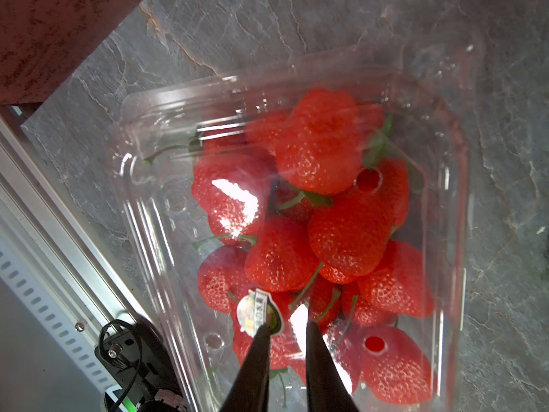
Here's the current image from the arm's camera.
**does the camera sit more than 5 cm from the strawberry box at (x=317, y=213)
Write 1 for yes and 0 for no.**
1

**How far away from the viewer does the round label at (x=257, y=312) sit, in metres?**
The round label at (x=257, y=312) sits about 0.096 m away.

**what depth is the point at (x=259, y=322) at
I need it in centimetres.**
Around 9.6 cm.

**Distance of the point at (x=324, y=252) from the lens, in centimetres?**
About 10.8 cm.

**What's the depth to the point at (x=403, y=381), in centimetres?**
The point at (x=403, y=381) sits about 12.4 cm away.

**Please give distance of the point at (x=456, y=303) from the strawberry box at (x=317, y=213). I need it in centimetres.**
About 14.8 cm.

